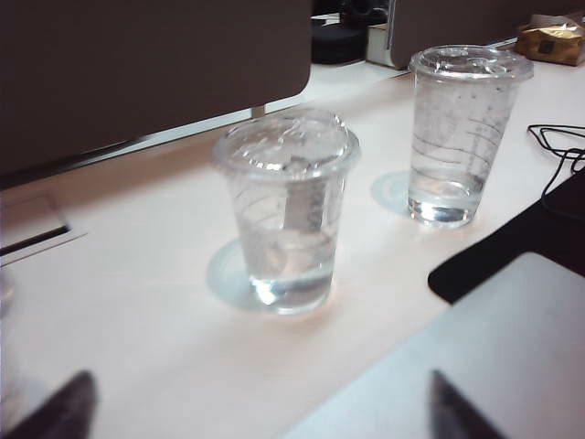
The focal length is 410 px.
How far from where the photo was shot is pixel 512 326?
26.8cm

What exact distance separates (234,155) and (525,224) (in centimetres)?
29.5

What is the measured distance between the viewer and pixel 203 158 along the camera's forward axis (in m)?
0.55

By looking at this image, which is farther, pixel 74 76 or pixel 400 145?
pixel 400 145

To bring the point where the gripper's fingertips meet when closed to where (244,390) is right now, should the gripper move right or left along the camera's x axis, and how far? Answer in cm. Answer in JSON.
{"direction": "left", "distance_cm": 2.6}

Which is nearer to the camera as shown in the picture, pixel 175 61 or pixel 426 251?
pixel 426 251

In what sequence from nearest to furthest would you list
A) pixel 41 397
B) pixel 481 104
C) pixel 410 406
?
pixel 410 406
pixel 41 397
pixel 481 104

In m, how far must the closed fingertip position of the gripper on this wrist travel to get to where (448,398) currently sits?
0.17

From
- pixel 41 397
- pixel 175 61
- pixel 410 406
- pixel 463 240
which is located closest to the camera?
pixel 410 406

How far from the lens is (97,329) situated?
0.30 metres

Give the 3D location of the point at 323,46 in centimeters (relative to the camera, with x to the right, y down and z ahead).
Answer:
(5.2, -39.4, 94.1)

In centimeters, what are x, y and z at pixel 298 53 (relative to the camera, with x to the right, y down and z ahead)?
(-0.3, -25.6, 63.8)

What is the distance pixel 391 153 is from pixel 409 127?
103mm

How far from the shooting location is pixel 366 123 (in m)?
0.65

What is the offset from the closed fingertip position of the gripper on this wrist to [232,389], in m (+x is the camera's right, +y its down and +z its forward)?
(-0.033, 0.068, 0.167)

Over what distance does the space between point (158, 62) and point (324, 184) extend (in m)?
0.35

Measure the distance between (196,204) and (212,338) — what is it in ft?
0.63

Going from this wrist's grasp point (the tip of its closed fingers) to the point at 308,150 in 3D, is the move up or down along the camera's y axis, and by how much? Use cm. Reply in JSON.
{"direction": "up", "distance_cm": 8.3}

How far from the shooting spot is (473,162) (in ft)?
1.21

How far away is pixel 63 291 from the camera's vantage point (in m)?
0.34

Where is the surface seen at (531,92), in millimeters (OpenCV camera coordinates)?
(428, -237, 773)

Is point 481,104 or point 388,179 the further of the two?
point 388,179

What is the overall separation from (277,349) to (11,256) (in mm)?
267

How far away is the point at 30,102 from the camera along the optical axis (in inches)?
17.44

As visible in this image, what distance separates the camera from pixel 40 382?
26.7 centimetres

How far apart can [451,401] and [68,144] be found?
0.48 metres

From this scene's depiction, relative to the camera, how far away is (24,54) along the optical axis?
41.8 cm
